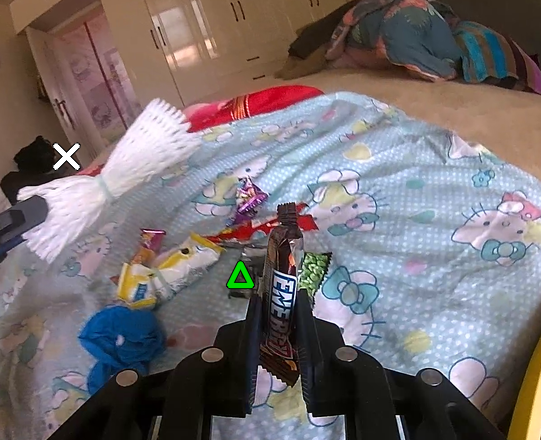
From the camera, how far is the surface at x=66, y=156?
around 203.2 centimeters

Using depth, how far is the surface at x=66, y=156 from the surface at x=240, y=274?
around 269.6 centimeters

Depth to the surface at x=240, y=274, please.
around 21.1 centimeters

